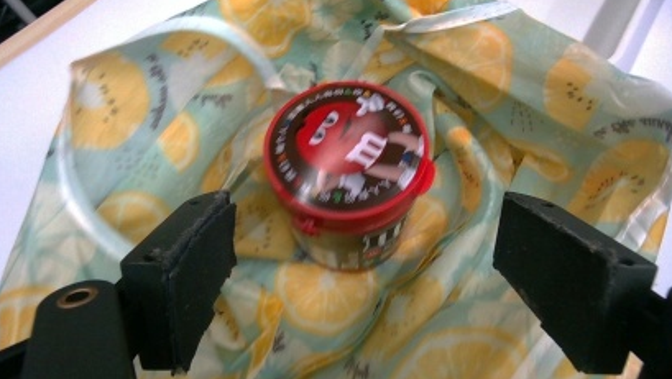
Prompt: In terms of distance to the camera, which is greater: the small red-lidded candy tub or the spot at (478, 197)? Don't guess: give 'N/A' if it isn't shown.
Response: The spot at (478, 197)

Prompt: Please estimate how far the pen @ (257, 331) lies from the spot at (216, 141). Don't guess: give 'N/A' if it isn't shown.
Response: N/A

Prompt: From where the camera stands, is the spot at (229, 30) or the spot at (526, 348) closer?
Response: The spot at (526, 348)

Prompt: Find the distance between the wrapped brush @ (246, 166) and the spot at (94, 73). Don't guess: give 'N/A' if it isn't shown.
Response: N/A

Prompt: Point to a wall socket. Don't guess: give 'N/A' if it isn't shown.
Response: N/A

